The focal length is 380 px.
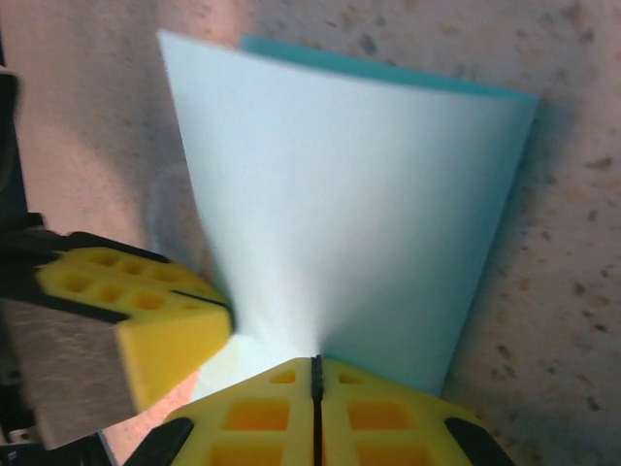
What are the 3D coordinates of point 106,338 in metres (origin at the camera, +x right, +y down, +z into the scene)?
(-0.061, 0.030, 0.112)

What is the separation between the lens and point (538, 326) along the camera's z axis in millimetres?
66

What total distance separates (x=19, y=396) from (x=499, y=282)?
150 millimetres

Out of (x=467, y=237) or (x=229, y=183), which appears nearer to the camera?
(x=467, y=237)

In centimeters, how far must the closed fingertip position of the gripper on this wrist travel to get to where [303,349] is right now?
2.4

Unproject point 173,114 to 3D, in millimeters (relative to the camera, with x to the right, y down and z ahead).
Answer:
(-58, -51, 157)

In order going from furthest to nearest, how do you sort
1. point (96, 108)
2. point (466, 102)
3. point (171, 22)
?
point (96, 108) > point (171, 22) > point (466, 102)

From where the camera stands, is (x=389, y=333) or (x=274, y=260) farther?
(x=274, y=260)

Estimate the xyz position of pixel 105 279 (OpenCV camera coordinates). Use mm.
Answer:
(-71, 15, 130)

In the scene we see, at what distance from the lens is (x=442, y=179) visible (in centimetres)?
7.2

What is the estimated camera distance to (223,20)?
121mm

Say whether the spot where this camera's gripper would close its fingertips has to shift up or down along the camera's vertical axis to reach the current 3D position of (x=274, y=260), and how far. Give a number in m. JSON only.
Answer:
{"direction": "up", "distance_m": 0.027}

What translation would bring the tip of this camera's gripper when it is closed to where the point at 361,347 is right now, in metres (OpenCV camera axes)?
(0.011, -0.007, 0.003)

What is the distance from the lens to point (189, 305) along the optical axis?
0.133 meters

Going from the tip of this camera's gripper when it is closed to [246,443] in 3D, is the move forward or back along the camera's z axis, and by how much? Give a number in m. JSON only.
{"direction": "back", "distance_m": 0.036}

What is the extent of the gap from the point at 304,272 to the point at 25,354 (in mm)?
86

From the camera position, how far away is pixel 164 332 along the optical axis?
0.395ft

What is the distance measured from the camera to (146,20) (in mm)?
163

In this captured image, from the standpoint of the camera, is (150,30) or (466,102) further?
(150,30)

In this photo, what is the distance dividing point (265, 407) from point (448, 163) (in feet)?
0.185

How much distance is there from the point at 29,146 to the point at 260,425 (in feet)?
1.742

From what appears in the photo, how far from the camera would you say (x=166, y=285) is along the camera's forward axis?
0.139 meters

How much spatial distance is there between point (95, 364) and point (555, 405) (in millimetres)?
120

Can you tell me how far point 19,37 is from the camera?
0.391m

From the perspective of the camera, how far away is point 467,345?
0.076 metres

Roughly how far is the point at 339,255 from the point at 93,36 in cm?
21.8

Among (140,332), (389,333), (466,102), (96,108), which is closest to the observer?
(466,102)
